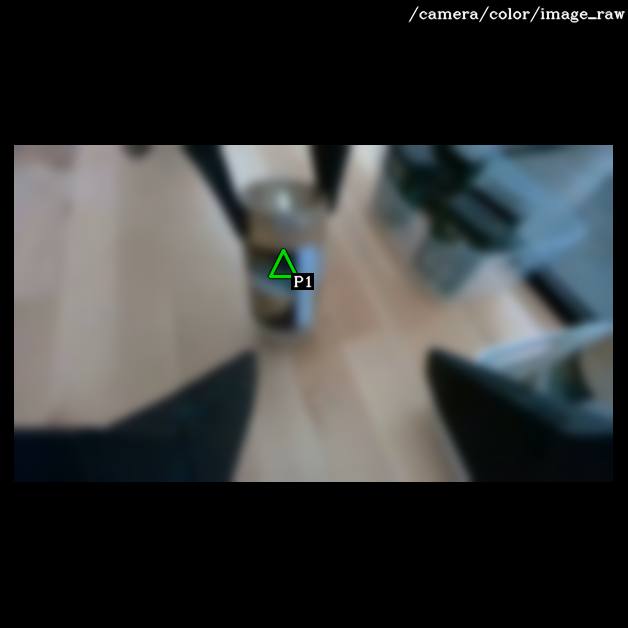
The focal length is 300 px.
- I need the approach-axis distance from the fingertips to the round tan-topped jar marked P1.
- approx. 4.0 inches
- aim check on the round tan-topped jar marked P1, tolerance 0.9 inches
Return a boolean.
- false
